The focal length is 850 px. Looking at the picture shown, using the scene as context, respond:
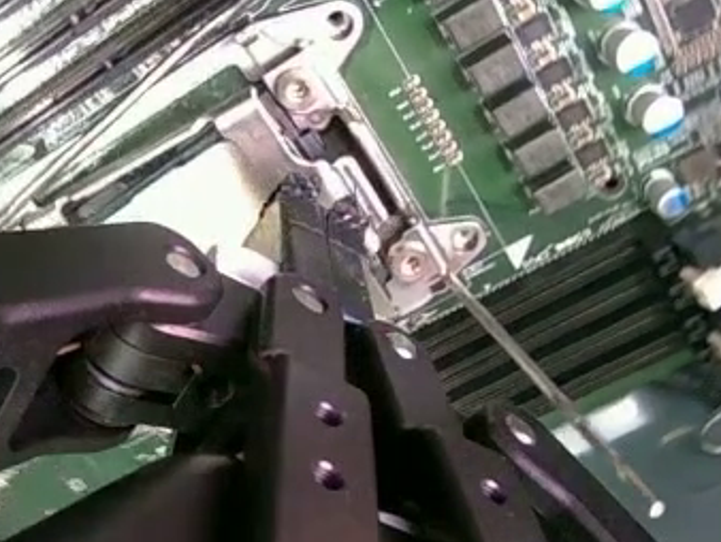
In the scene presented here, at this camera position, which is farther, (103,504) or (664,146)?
(664,146)

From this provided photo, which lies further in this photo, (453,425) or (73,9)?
(73,9)

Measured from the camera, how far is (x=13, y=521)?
223mm

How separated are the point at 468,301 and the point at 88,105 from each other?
0.093m

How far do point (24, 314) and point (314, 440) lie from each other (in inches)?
1.29

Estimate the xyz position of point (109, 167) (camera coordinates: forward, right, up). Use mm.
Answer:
(172, -52, 22)

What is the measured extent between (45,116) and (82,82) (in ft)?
0.035

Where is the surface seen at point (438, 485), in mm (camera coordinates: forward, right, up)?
(94, 8, -24)

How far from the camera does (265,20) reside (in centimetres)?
16.1

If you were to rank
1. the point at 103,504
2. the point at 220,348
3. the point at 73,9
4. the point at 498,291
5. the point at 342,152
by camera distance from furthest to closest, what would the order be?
the point at 498,291
the point at 342,152
the point at 73,9
the point at 220,348
the point at 103,504

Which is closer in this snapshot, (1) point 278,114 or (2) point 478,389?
(1) point 278,114

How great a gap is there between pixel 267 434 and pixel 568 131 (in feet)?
0.394

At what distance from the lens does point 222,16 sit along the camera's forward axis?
0.525 ft

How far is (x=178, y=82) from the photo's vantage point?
165mm

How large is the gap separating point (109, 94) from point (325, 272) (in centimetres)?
6.3

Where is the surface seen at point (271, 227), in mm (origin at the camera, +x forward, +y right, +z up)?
(151, -16, 8)

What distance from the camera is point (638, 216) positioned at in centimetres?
19.5

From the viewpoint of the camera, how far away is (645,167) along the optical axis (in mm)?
190

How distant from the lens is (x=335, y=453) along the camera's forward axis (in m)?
0.085

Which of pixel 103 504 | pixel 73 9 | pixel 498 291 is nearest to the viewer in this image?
pixel 103 504

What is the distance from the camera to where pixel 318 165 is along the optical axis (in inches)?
6.82

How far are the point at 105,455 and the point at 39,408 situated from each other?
12.0 centimetres

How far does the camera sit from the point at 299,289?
0.396 ft
